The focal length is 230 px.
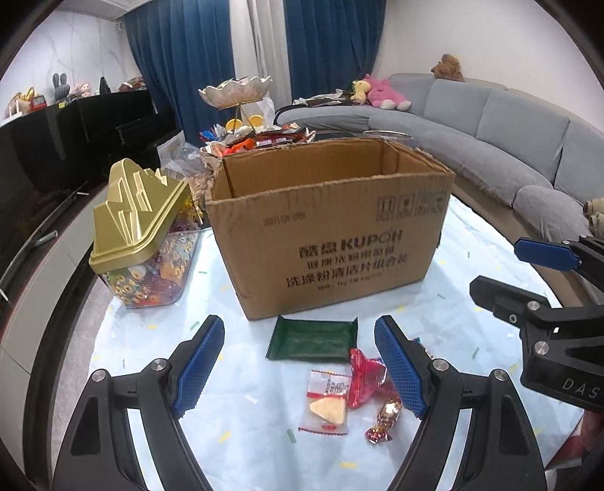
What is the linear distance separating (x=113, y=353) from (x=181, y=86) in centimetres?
262.7

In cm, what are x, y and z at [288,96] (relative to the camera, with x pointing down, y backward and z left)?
(-178.4, -215.1, 11.7)

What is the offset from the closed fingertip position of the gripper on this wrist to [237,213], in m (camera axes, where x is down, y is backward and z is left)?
(-0.067, -0.037, 0.046)

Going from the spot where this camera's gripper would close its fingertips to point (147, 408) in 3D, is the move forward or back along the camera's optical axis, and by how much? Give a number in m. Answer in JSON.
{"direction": "back", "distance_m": 0.081}

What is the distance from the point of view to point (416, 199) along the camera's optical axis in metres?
0.188

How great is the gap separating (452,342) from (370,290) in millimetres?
118

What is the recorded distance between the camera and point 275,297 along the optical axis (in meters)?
0.236

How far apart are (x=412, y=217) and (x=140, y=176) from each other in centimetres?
34.2

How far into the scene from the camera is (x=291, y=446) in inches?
5.94

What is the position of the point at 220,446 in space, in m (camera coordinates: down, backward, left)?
(0.172, -0.150, 0.072)

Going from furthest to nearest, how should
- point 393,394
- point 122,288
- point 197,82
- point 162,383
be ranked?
point 197,82 → point 122,288 → point 393,394 → point 162,383

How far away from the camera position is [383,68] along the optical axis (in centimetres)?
201.5

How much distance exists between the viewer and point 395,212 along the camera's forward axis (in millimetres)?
194

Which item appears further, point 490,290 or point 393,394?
point 393,394

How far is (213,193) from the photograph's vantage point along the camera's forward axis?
188 millimetres

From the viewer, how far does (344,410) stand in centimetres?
16.8

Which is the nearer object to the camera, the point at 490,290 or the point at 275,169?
the point at 490,290

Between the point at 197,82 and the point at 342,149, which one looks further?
the point at 197,82

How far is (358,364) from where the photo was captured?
187 millimetres

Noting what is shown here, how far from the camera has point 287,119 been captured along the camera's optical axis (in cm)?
165.5

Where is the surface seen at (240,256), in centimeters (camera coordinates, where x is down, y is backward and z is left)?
(0.0, -19.3, 5.0)

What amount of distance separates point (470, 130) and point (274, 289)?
1862mm

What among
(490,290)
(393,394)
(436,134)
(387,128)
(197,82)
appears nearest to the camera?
(490,290)

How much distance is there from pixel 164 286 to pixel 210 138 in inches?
28.89

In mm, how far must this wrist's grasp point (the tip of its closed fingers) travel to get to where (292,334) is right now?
113

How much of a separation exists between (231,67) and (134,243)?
2489mm

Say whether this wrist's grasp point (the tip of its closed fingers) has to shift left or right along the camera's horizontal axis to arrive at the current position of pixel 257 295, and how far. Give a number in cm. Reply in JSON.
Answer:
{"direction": "left", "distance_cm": 4.2}
